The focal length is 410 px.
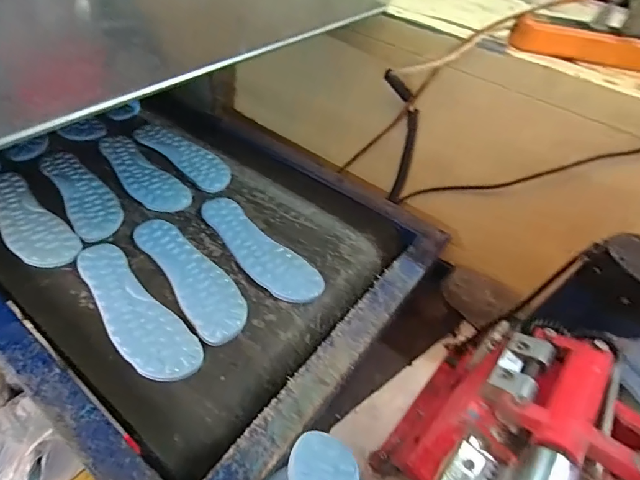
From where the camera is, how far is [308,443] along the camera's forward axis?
0.373 m

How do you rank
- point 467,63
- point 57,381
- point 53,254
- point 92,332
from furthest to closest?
point 467,63, point 53,254, point 92,332, point 57,381

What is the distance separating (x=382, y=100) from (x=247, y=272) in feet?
1.153

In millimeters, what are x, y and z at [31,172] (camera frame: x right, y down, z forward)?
(-497, -116, 634)

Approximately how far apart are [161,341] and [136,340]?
3.0 centimetres

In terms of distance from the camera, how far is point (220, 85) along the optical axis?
79.7 centimetres

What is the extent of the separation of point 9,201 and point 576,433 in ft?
2.451

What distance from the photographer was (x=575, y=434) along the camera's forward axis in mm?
345

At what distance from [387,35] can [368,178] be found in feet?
0.755

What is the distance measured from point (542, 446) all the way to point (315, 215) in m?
0.445

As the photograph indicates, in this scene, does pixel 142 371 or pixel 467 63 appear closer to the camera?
pixel 142 371

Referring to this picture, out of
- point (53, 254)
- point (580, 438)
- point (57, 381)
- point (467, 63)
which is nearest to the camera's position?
point (580, 438)

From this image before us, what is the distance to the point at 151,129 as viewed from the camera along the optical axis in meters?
0.754

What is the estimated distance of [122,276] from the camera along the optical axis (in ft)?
1.717

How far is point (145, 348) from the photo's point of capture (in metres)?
0.451

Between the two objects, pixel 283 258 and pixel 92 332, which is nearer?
pixel 92 332

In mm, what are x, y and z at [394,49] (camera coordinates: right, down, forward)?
(102, -279, 631)

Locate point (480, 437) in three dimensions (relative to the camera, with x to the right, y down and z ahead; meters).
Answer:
(0.137, 0.174, 0.378)

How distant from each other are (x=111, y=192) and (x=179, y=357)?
1.087ft

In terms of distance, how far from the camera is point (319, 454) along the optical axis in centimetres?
36.9

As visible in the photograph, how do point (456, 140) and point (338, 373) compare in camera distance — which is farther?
point (456, 140)

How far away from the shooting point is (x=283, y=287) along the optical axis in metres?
0.565

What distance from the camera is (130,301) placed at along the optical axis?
0.490 meters
